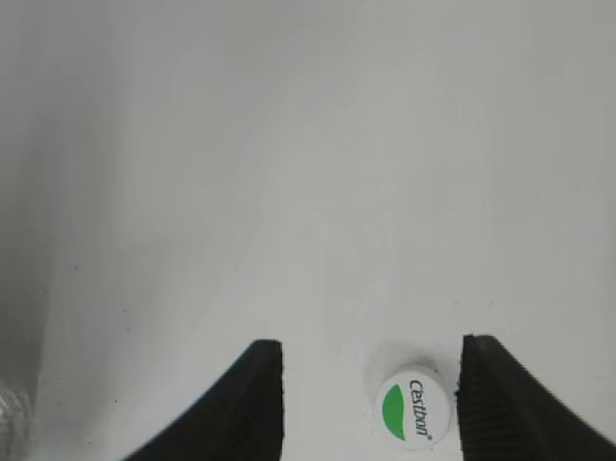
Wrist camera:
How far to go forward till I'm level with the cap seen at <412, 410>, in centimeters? About 7.6 cm
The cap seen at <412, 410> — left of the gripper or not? No
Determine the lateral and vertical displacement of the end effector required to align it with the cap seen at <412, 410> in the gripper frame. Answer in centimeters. Right: 1.7 cm / down: 7.1 cm
